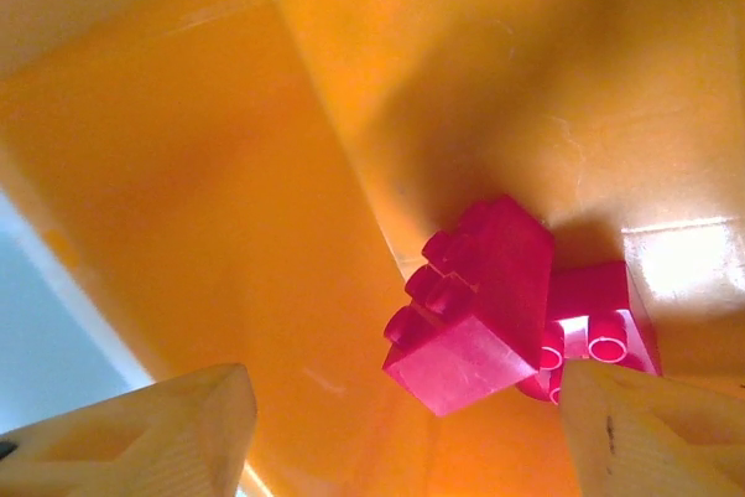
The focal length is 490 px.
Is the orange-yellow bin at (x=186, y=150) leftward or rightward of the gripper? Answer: Left.
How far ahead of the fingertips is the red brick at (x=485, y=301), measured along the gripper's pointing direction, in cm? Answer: 1.6 centimeters.
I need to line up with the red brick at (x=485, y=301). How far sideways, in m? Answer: Right: 0.018 meters.
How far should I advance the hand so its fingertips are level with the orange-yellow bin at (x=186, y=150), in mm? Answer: 25 millimeters.
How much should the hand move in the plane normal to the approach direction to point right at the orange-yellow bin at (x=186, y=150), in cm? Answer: Left: 4.5 centimeters, then up: 3.9 centimeters.
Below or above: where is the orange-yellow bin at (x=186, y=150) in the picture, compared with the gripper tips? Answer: Above.
